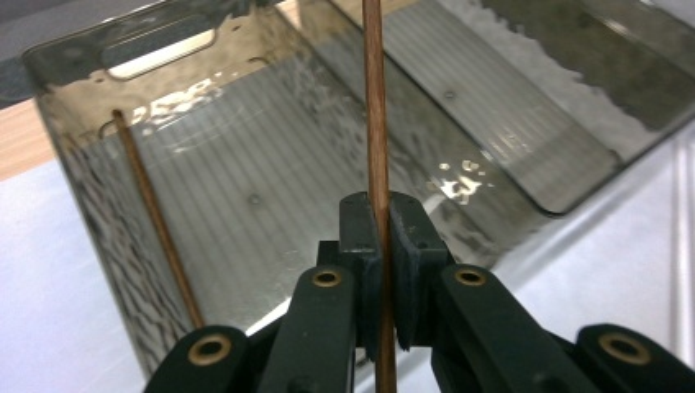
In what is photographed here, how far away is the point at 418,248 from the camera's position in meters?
0.078

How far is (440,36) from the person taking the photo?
0.339m

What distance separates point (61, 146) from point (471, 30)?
342mm

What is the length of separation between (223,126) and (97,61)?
0.315 feet

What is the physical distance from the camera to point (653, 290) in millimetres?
237

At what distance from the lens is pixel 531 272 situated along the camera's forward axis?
0.786 feet

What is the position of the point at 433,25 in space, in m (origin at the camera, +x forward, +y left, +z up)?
(0.346, -0.084, 0.168)

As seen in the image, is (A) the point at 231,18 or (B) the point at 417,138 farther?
(A) the point at 231,18

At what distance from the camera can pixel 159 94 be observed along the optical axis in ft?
0.954

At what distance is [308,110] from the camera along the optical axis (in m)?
0.285

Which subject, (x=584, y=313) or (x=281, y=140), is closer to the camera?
(x=584, y=313)

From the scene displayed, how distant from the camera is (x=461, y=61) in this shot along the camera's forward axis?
32.5cm

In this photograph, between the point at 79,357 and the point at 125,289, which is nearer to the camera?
the point at 125,289

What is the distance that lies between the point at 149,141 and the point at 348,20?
17.4 centimetres

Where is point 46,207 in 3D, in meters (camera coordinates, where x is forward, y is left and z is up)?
(0.246, 0.210, -0.007)

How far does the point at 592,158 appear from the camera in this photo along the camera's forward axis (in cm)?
28.2

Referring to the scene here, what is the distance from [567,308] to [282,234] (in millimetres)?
193

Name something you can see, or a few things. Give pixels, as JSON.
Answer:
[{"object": "brown chopstick", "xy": [376, 115]}]
